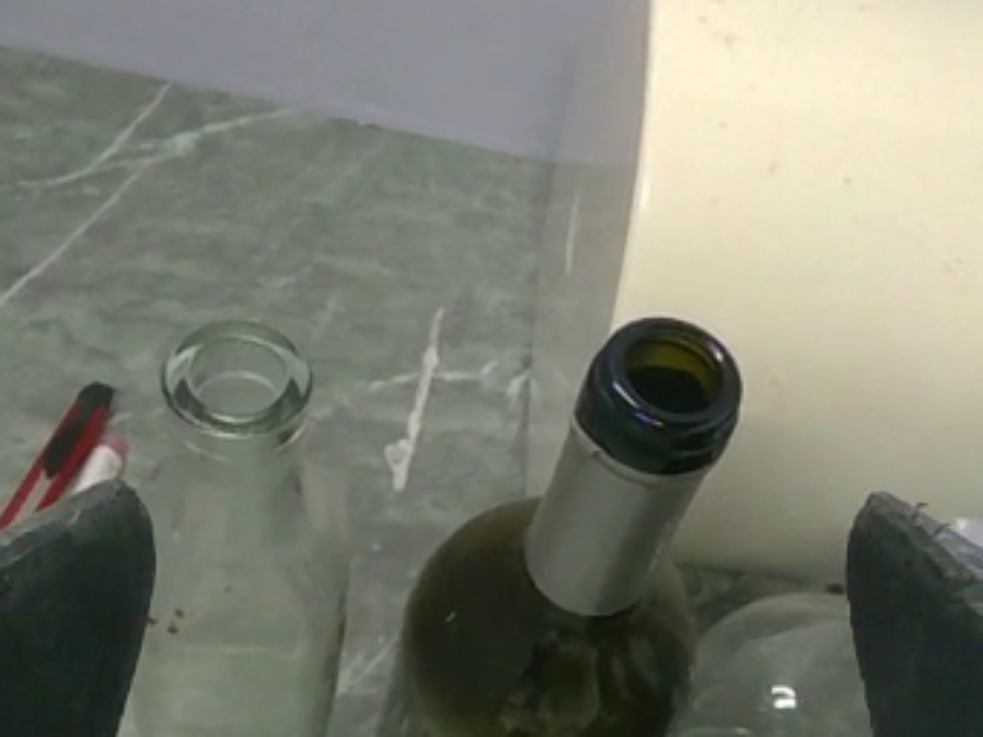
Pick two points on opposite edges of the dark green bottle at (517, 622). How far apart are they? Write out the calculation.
Real size ≈ 6.9 cm
Edge pixels: (413, 596), (690, 666)
Apparent size = √((690 - 413)² + (666 - 596)²) = 286 px
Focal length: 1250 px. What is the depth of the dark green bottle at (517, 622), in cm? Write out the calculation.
Distance = focal length · real size / apparent size = 1250 · 6.9 / 286 = 30.2 cm
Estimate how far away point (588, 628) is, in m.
0.281
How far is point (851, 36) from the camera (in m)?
0.373
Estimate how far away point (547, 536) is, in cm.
26.1
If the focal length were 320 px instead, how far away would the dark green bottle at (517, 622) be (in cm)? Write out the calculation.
Distance = focal length · real size / apparent size = 320 · 6.9 / 286 = 7.7 cm
